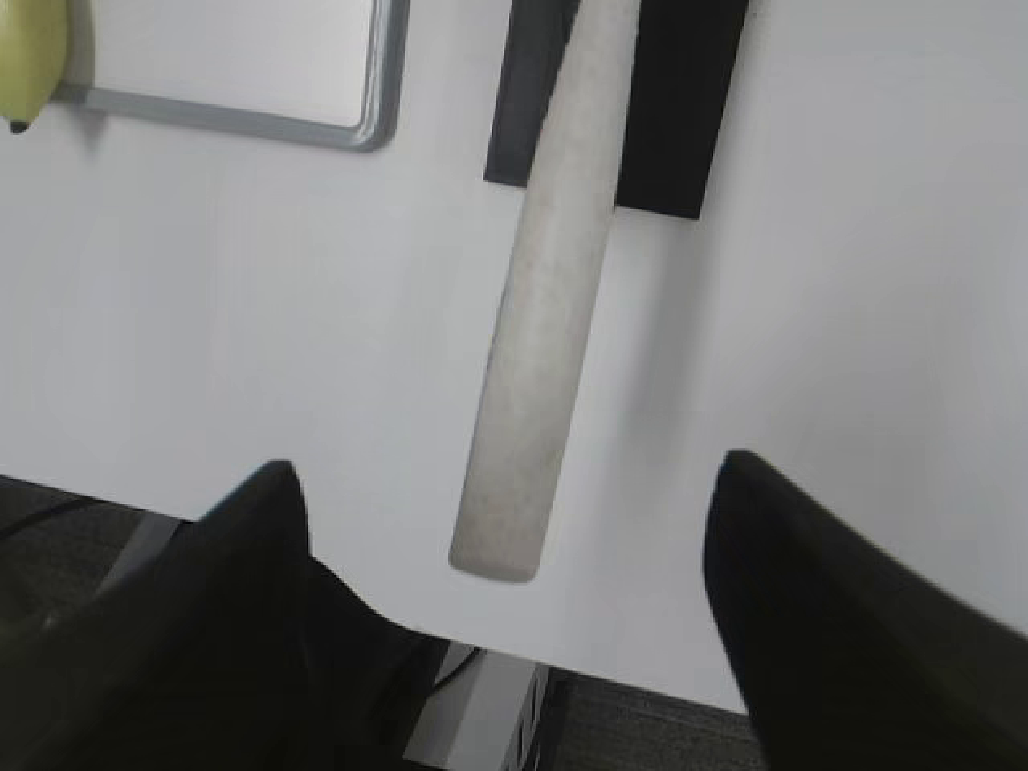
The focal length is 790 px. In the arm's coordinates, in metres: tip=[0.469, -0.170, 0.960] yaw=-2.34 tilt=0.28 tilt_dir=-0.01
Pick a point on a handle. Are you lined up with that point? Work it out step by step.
Handle: pixel (537, 368)
Going straight down, the gripper lands at: (536, 455)
Error right in the picture ~ -0.001 m
Error up in the picture ~ 0.017 m
Picture right, in the arm's axes = (cos(yaw), sin(yaw)) = (cos(-2.34), sin(-2.34)) = (-0.696, -0.718)
Picture up, in the arm's axes = (-sin(yaw), cos(yaw)) = (0.718, -0.696)
Move = error right * picture right + error up * picture up = -0.001 * (-0.696, -0.718) + 0.017 * (0.718, -0.696) = (0.013, -0.011) m
New position = tip + move = (0.469, -0.170) + (0.013, -0.011) = (0.482, -0.181) m
Distance to move = sqrt(0.013**2 + (-0.011)**2) = 0.017 m
Lined up (within 0.02 m)? 0.017 < 0.02, so yes
